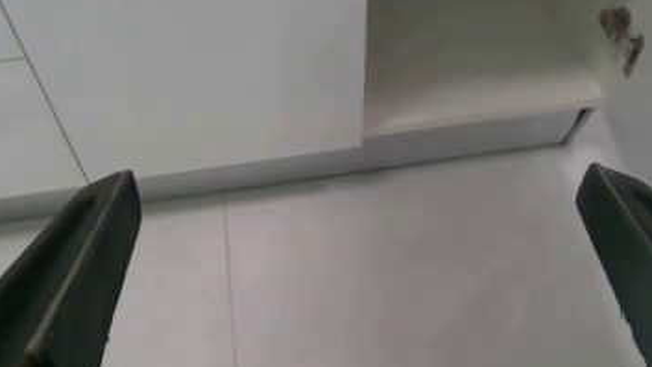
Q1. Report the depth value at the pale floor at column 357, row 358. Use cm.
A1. 75.5 cm.

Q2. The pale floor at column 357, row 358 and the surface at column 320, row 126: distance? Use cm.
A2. 30.6 cm.

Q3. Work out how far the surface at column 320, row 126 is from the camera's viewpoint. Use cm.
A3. 81.9 cm.

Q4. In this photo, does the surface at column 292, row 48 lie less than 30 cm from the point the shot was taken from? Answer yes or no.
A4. No.

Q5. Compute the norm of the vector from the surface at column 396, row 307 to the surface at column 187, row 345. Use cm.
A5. 27.7 cm.

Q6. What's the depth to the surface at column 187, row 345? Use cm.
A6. 77.0 cm.

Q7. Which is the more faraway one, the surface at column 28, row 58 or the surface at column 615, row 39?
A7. The surface at column 615, row 39.

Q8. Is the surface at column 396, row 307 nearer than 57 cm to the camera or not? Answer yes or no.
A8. No.

